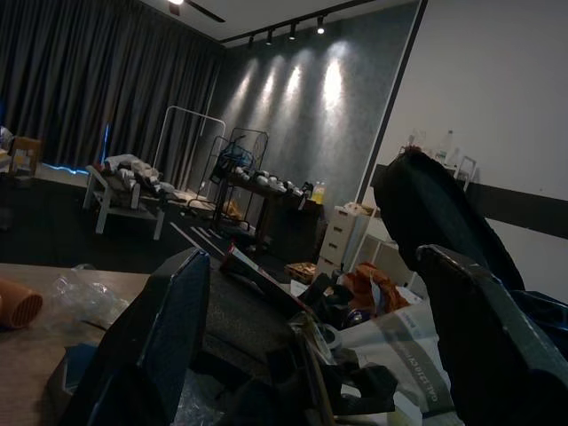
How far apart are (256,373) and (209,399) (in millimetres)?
48

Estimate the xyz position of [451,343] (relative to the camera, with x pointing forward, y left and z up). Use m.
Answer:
(0.086, -0.040, -0.032)

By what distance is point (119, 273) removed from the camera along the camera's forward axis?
1.861 ft

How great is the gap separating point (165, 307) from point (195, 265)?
2.3 centimetres

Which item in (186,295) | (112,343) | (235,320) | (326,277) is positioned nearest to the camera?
(112,343)

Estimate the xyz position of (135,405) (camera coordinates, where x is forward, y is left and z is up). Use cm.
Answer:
(6.4, 2.7, -3.5)

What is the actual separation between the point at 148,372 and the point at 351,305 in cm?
57.1

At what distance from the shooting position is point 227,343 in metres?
0.299

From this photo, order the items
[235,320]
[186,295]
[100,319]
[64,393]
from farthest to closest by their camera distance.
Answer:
[100,319] > [235,320] > [64,393] > [186,295]

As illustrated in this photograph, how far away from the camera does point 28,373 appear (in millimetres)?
319

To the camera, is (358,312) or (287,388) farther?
(358,312)

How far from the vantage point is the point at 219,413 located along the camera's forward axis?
0.778ft

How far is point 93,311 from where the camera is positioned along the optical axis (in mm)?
410

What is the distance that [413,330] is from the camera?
51.6 centimetres

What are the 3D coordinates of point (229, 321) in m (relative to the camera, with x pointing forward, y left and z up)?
(0.336, 0.054, -0.104)

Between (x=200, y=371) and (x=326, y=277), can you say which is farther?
(x=326, y=277)

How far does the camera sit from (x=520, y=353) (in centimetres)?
6.5

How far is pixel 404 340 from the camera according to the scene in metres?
0.498

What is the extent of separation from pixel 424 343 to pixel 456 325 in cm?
46.5

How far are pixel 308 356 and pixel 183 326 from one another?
0.178 metres

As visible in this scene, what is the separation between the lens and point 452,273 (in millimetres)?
90

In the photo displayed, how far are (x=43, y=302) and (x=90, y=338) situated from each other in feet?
0.213

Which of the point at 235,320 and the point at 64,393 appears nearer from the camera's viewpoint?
the point at 64,393
